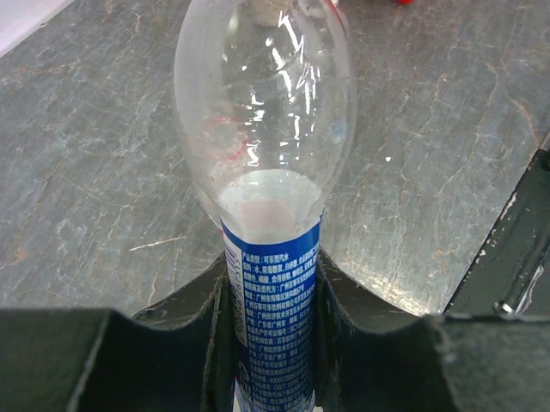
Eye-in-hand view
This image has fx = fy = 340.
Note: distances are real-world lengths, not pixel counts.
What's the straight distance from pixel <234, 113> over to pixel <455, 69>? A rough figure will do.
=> 51 centimetres
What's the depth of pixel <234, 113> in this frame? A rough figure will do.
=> 8 centimetres
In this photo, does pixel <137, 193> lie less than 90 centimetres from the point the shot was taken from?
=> yep
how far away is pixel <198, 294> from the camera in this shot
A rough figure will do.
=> 9 centimetres
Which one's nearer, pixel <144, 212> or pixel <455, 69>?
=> pixel <144, 212>
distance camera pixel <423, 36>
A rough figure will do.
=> 50 centimetres
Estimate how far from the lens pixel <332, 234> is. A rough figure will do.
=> 40 centimetres
